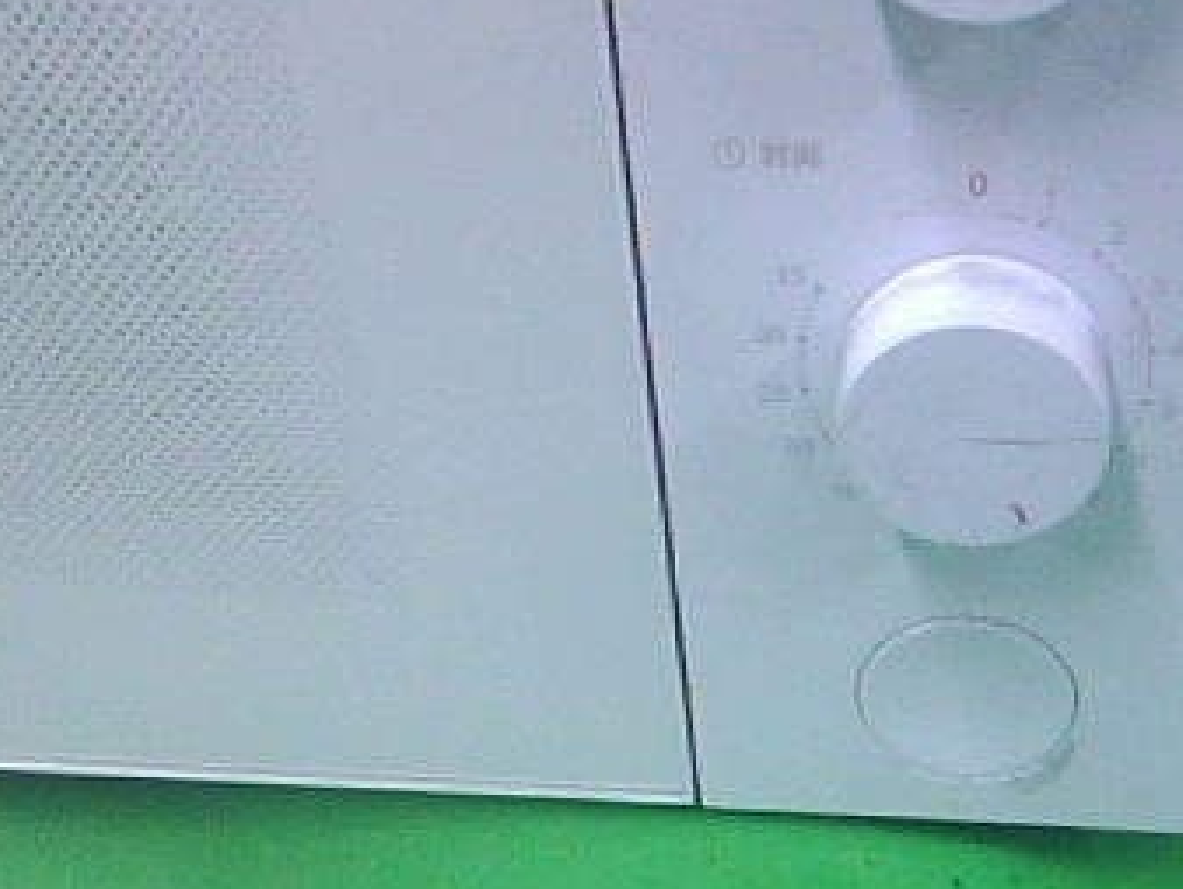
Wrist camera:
Q1. Could you tell me the width of the round button in meters?
A1. A gripper closing on the round button needs an opening of about 0.035 m.

Q2. Camera-to-round button range in meters?
A2. From the lens, the round button is about 0.281 m away.

